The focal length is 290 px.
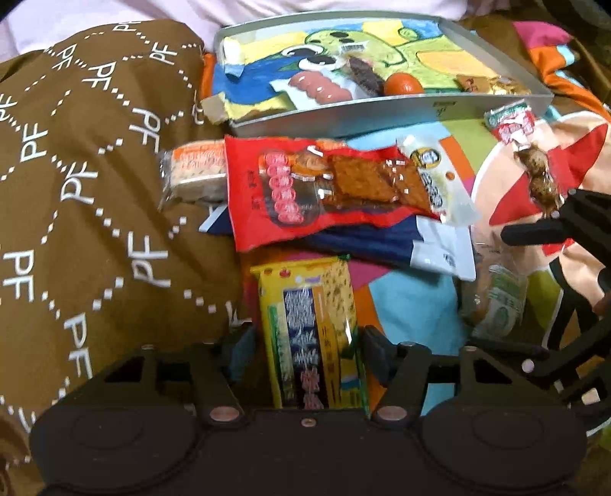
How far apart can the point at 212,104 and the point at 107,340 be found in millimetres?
153

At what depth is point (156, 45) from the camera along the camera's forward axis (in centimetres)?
18.1

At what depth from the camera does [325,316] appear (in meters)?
0.145

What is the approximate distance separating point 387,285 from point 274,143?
0.114m

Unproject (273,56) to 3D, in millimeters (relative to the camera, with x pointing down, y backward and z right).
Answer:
(-249, -276, -43)

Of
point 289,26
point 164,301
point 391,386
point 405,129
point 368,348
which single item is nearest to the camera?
point 391,386

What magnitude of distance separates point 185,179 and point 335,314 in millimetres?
120

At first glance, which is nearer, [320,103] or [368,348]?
[368,348]

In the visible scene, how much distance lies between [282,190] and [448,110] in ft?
0.548

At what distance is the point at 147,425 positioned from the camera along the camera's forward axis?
0.049m

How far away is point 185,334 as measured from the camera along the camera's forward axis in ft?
0.460

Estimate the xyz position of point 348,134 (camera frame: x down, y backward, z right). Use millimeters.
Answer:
(-101, -207, 31)

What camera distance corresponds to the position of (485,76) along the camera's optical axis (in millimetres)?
256

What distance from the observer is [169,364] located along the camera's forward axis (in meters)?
0.086

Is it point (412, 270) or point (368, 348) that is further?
point (412, 270)

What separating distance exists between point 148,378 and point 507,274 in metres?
0.207

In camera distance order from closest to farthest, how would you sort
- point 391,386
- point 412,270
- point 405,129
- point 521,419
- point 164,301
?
point 521,419
point 391,386
point 164,301
point 412,270
point 405,129

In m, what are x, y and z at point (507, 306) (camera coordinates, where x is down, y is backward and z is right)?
(0.028, -0.153, 0.130)

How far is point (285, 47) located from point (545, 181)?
336 mm

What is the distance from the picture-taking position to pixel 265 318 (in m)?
0.143

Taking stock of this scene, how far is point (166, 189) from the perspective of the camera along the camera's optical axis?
16.5 cm

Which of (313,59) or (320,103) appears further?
(313,59)

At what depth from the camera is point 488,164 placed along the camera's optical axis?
0.201 meters
